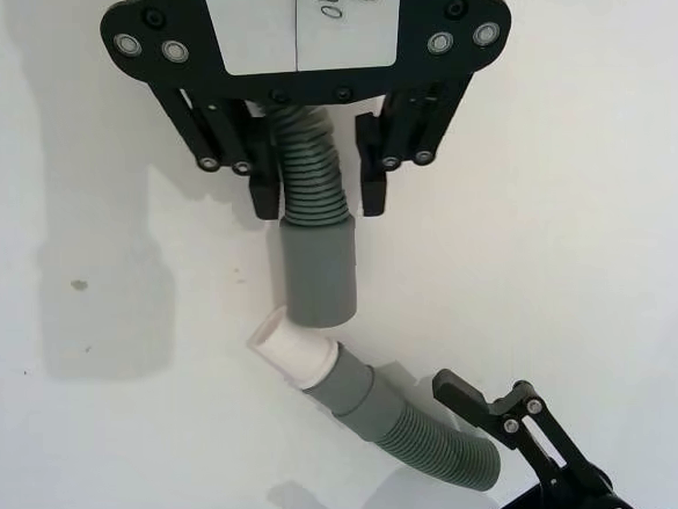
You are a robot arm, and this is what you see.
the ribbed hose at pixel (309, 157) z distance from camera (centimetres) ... 16
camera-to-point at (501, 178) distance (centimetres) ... 18
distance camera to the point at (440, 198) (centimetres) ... 17
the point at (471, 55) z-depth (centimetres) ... 11
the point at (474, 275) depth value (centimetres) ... 19
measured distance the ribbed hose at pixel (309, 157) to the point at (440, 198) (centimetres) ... 5
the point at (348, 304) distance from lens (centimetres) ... 16
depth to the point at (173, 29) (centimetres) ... 10
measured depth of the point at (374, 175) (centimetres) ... 15
